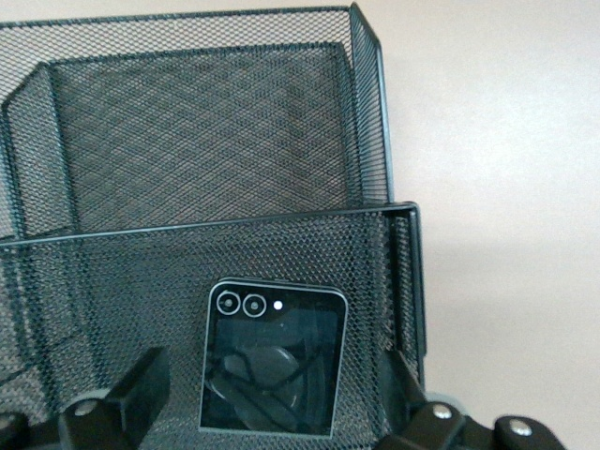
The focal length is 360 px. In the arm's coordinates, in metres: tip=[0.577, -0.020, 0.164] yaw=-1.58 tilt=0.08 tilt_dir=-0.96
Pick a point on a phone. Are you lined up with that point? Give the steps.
Phone: at (274, 351)
Spot straight below the gripper: (278, 340)
Error right in the image ≈ -0.002 m
Error up in the image ≈ -0.006 m
Image right, in the arm's axes = (cos(yaw), sin(yaw)) = (cos(-1.58), sin(-1.58)) = (-0.009, -1.000)
Image up, in the arm's axes = (-sin(yaw), cos(yaw)) = (1.000, -0.009)
Move = error right × image right + error up × image up = -0.002 × (-0.009, -1.000) + (-0.006) × (1.000, -0.009) = (-0.006, 0.002) m
New position = tip + move = (0.577, -0.020) + (-0.006, 0.002) = (0.571, -0.018) m
Distance to move = √((-0.006)² + 0.002²) = 0.006 m
Lined up (within 0.02 m)? 0.006 < 0.02, so yes
